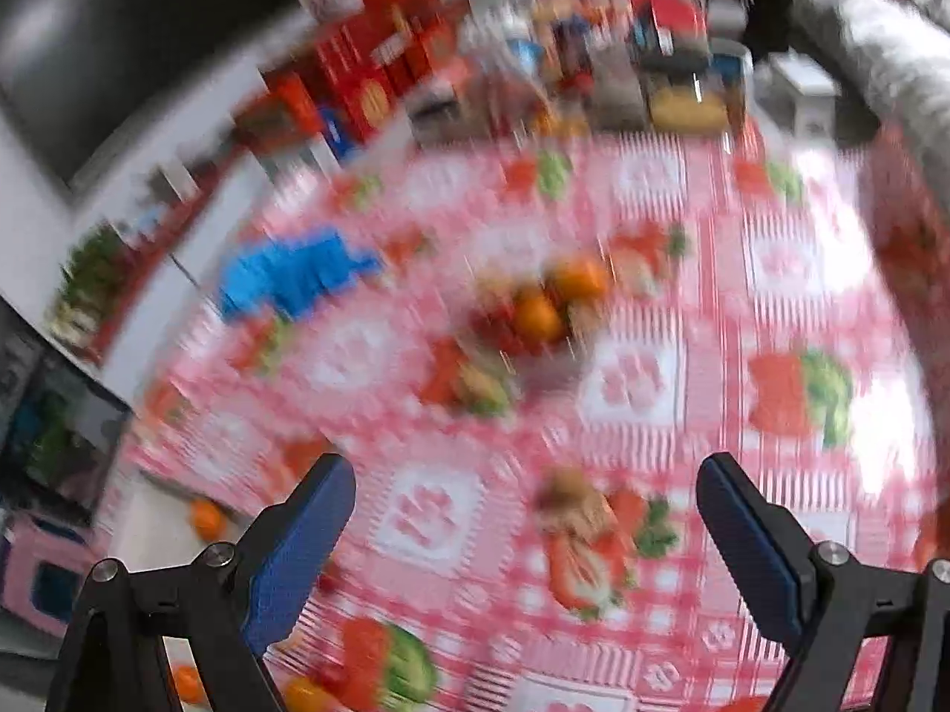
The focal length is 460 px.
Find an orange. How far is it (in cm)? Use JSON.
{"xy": [536, 318], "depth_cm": 32.9}
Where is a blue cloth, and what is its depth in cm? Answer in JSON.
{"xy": [289, 274], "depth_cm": 46.9}
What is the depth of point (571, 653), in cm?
22.6
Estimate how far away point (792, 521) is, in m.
0.076
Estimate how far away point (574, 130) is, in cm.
62.3
